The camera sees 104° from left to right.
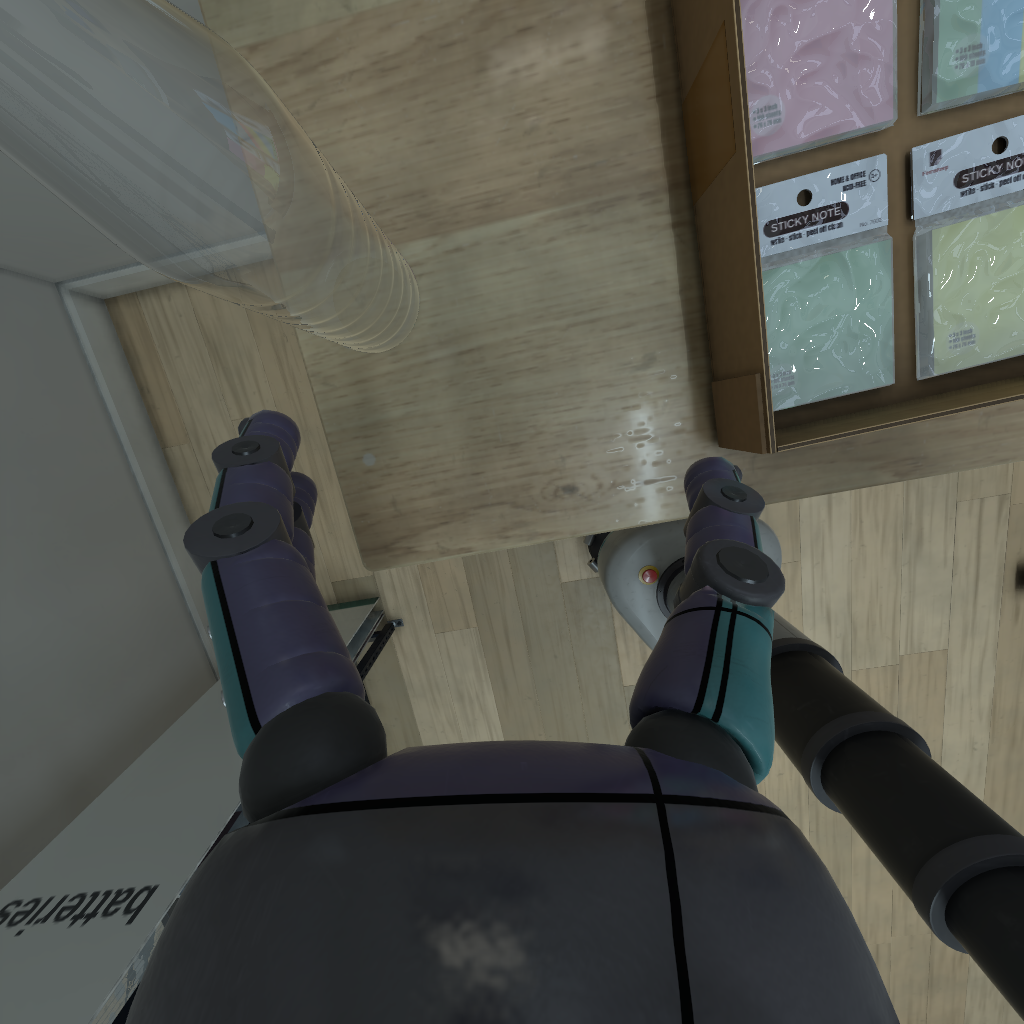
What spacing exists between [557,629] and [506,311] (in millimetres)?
1138

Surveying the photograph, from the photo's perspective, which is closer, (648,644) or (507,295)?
(507,295)

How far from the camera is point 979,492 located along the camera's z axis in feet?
3.641

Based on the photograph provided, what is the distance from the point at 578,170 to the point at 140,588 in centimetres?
137.4

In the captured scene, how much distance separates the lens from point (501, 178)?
0.224m

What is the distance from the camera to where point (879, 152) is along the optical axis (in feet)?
0.697

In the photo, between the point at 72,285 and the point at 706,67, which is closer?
the point at 706,67

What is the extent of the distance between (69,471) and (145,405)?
289 mm

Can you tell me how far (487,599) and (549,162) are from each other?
3.694 feet

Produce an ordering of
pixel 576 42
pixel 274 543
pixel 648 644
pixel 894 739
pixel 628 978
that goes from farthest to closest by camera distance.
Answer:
pixel 648 644, pixel 894 739, pixel 576 42, pixel 274 543, pixel 628 978

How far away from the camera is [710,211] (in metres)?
0.208

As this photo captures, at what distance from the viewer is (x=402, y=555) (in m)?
0.279

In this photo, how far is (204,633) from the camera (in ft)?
3.956

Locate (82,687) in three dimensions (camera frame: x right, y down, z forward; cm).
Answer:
(-96.1, 39.3, 89.4)

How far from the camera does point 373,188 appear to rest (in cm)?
22.8

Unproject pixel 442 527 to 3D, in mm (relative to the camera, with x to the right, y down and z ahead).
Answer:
(-48, 11, 273)

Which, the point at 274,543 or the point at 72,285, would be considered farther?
the point at 72,285

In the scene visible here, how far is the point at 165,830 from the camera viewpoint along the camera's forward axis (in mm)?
610

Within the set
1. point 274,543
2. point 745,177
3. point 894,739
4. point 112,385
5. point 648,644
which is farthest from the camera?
point 112,385

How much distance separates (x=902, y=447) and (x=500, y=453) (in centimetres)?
25.2

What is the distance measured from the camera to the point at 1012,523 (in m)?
1.126

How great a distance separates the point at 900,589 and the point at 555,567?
102.1 centimetres

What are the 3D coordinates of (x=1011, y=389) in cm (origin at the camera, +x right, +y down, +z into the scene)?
(25.5, -6.3, 20.4)
